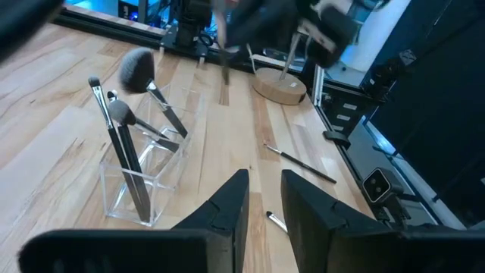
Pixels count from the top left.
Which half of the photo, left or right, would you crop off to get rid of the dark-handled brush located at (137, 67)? Left.
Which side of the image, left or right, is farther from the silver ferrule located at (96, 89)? Right.
